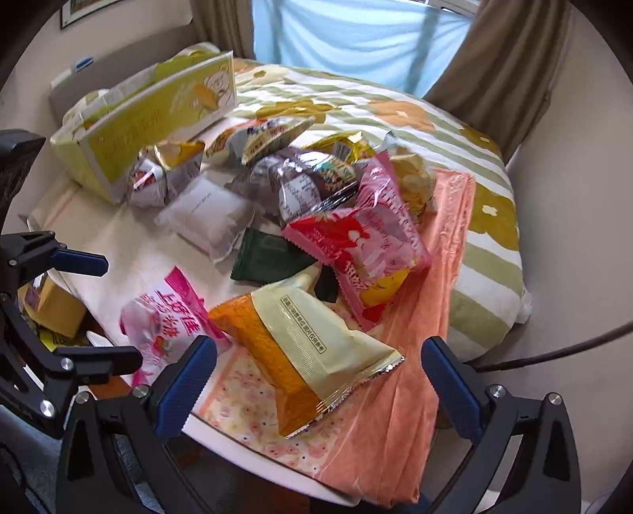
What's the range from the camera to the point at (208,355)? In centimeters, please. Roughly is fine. Seen from the camera, the point at (208,355) lies at a depth of 10 cm.
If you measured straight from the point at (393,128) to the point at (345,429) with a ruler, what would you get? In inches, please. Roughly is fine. The point at (345,429) lies at a distance from the point at (393,128) of about 34 in.
